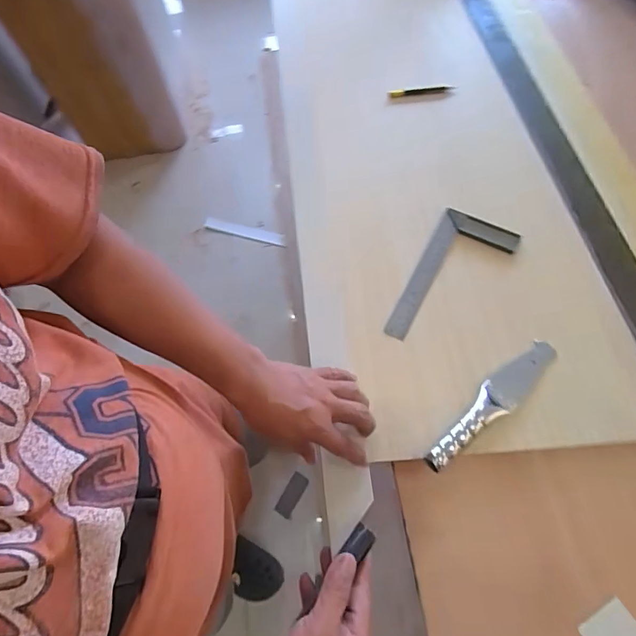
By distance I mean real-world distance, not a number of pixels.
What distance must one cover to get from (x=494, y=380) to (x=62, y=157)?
19.06 inches

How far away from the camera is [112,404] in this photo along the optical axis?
0.284 meters

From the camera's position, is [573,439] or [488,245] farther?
[488,245]

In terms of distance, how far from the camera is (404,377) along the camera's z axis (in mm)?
528

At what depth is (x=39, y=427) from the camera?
0.806 feet

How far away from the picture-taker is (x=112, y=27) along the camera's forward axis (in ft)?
3.753

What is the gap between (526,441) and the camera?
498mm

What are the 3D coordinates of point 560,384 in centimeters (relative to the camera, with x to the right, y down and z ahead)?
(26.6, 6.7, 52.0)

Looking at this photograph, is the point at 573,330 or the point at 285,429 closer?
the point at 285,429

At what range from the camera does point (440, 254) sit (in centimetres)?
57.3

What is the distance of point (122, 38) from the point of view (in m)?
1.202

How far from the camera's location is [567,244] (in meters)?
0.569

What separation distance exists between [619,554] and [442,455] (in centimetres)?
20.6

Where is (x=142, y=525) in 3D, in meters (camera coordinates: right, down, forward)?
(-0.115, 0.130, 0.285)

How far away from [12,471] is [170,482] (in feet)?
0.369

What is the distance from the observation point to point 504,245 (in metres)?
0.575

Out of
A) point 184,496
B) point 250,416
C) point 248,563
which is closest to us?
point 184,496

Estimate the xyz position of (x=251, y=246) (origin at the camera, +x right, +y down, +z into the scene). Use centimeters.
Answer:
(-24.8, -26.7, 149.1)

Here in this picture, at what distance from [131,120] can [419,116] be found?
115.5 cm

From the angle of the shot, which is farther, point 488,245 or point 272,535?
point 272,535

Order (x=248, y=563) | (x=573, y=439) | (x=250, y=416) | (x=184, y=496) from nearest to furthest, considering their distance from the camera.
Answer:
1. (x=184, y=496)
2. (x=250, y=416)
3. (x=573, y=439)
4. (x=248, y=563)

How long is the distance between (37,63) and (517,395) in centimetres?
164.0
